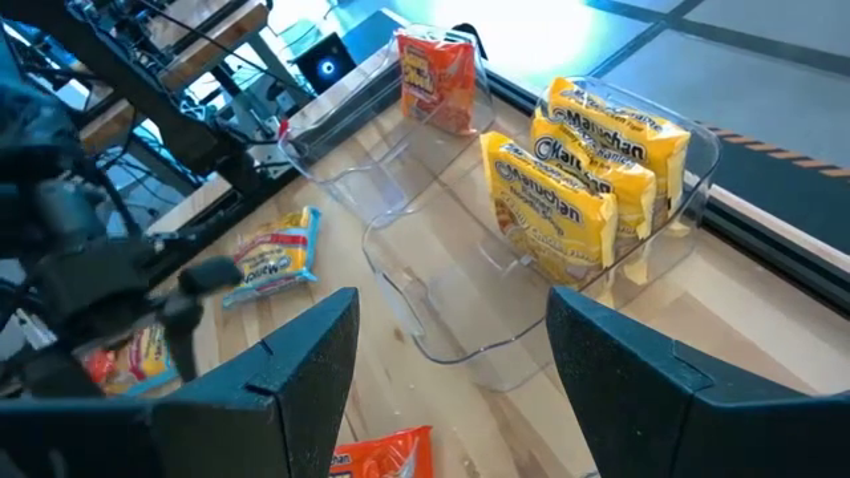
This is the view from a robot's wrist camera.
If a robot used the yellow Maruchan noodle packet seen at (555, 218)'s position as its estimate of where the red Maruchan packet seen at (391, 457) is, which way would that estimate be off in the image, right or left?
right
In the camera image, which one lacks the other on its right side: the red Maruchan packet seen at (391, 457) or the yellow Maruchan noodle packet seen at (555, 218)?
the yellow Maruchan noodle packet
